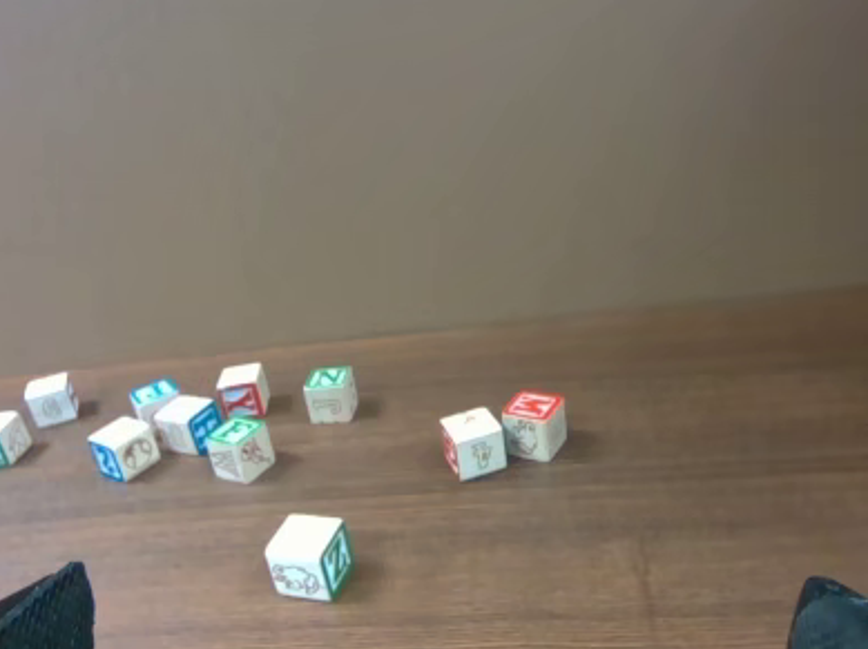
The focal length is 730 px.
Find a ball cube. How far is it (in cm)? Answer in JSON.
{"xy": [123, 440], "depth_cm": 47.6}
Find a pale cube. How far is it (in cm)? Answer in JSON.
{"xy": [242, 451], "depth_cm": 45.3}
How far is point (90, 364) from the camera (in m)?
0.670
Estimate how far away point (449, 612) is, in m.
0.339
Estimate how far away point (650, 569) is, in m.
0.348
